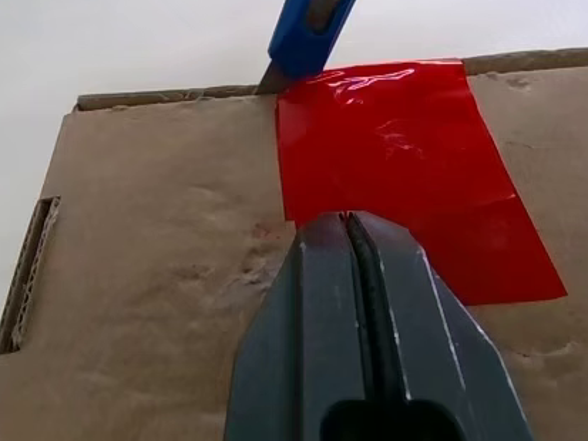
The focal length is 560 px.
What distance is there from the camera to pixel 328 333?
6.3cm

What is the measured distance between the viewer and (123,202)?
11.8cm

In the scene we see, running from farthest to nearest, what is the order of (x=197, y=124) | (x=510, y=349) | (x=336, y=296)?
(x=197, y=124) → (x=510, y=349) → (x=336, y=296)

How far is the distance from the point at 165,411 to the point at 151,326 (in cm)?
1.6

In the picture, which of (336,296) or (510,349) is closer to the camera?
(336,296)

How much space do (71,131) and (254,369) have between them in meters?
0.098

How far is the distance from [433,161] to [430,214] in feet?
0.044

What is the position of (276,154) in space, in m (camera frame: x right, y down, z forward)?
(-0.004, -0.015, 0.122)

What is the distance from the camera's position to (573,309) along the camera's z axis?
97 millimetres

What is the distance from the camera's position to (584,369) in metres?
0.090

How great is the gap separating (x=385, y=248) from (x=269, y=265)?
1.33 inches

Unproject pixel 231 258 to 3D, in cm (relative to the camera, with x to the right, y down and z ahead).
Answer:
(-1.2, 0.7, 10.7)

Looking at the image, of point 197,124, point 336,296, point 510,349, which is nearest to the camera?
point 336,296

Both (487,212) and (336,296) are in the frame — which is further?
(487,212)

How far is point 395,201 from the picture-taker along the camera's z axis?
0.113m

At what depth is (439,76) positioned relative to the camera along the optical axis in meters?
0.133

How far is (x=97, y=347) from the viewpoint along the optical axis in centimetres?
9.7

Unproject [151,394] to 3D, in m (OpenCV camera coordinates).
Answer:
(-0.023, 0.028, 0.090)

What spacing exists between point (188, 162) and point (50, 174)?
34mm

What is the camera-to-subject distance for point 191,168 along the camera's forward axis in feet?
0.401

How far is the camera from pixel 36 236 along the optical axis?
118mm
